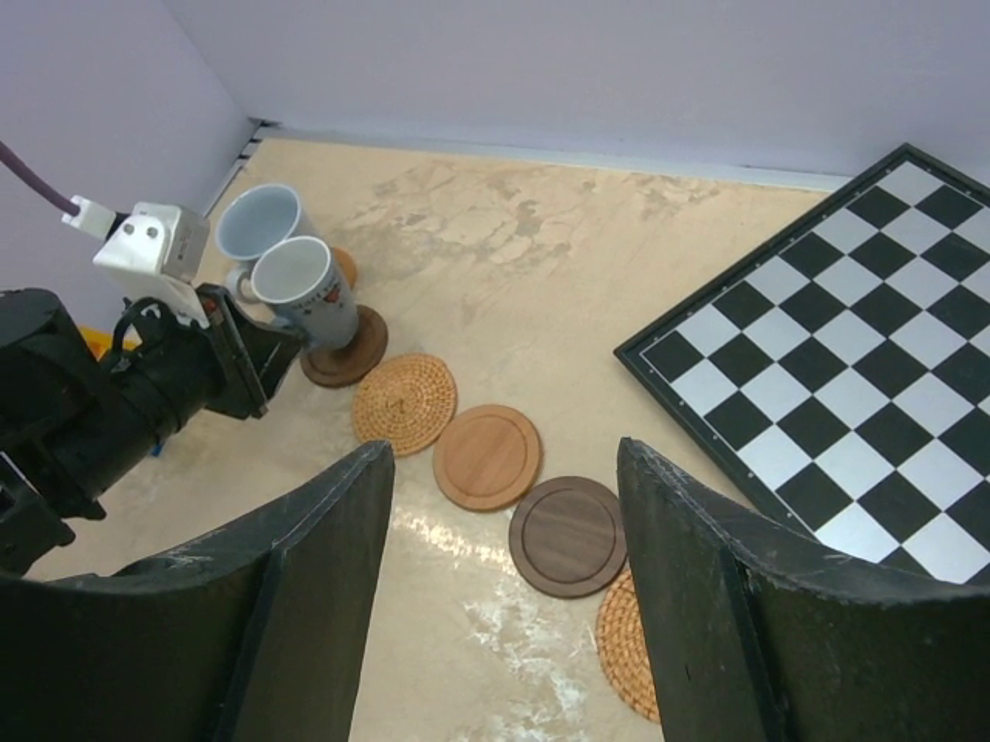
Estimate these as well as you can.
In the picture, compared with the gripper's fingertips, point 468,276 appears higher.
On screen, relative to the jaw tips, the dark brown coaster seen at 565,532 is lower.
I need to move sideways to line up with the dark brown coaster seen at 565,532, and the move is 4.4 cm right.
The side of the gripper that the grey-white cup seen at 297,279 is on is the left.
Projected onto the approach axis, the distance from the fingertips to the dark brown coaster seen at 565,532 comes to 11.8 cm.
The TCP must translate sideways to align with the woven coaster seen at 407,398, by 8.6 cm left.
